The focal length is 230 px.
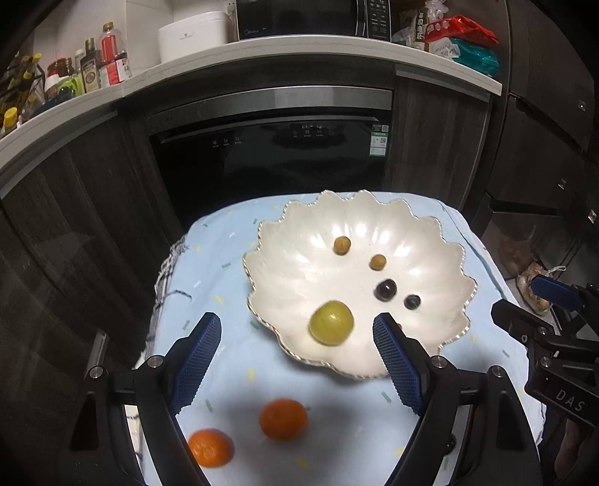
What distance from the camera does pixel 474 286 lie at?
0.210m

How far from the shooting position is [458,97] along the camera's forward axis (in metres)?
0.369

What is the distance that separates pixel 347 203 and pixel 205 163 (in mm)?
363

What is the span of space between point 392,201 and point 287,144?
0.928 feet

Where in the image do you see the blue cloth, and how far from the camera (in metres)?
(225, 359), 0.239 metres

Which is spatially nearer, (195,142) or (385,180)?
(195,142)

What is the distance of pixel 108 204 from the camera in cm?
34.7

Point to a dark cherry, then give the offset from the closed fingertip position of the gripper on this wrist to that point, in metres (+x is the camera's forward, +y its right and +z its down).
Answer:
(386, 290), offset (0.139, 0.109, 0.009)

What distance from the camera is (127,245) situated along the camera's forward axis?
42.0 centimetres

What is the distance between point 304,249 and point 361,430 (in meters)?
0.247

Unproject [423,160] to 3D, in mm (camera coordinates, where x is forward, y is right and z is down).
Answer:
(514, 333, -254)

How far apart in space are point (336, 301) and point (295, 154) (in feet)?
1.292

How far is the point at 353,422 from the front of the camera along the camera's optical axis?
0.605ft

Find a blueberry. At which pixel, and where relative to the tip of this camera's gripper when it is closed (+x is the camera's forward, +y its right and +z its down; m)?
(412,301), offset (0.132, 0.144, 0.024)

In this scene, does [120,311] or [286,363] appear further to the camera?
[120,311]

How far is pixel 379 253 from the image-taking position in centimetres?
33.8

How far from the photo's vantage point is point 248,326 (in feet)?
0.887

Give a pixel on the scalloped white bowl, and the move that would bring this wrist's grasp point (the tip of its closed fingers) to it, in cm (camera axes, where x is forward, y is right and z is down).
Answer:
(442, 254), offset (14.7, 20.1, -3.6)

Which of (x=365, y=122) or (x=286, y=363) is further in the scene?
(x=365, y=122)

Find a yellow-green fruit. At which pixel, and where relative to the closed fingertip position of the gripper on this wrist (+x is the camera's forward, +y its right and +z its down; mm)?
(331, 322), offset (90, 33, 32)

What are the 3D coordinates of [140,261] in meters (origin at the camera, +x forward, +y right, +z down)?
(0.470, -0.386, 0.014)

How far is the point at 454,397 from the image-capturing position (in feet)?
0.162
